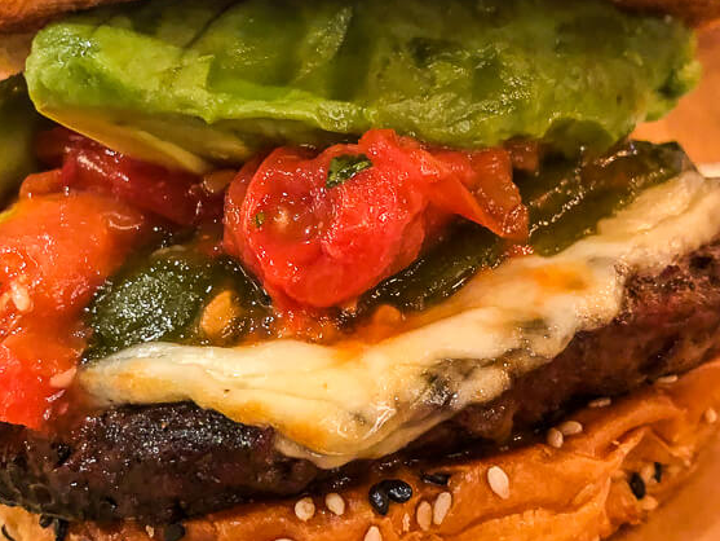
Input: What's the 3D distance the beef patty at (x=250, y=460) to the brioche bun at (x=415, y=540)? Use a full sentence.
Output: A string stretched from the beef patty at (x=250, y=460) to the brioche bun at (x=415, y=540) would measure 2 cm.
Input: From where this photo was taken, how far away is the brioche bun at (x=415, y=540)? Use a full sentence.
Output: The distance from the camera to the brioche bun at (x=415, y=540) is 17 cm.
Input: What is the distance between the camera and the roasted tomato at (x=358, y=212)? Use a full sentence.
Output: From the lens, the roasted tomato at (x=358, y=212) is about 16 cm away.
